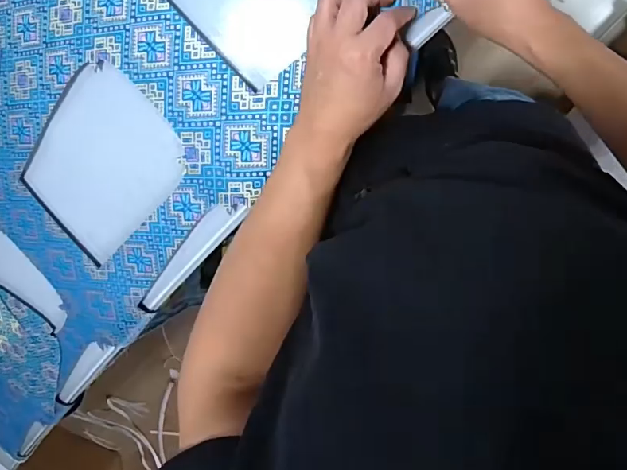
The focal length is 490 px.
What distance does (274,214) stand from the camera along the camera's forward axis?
40.5 cm

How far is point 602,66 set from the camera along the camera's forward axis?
1.051ft

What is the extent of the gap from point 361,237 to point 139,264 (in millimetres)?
346

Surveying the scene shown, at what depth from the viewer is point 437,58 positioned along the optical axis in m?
1.19

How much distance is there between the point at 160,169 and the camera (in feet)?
1.71

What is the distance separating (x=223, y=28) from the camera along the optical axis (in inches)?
17.97

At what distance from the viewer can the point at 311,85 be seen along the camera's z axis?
1.393 ft

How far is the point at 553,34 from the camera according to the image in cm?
32.9

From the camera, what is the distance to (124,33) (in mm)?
464

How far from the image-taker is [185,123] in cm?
49.7

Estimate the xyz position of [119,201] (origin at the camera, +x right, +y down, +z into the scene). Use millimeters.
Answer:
(-230, -30, 546)

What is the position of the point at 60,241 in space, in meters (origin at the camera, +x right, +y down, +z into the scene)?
(-0.331, 0.023, 0.580)

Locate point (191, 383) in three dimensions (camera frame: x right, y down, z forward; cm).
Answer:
(-9.6, 11.5, 35.5)
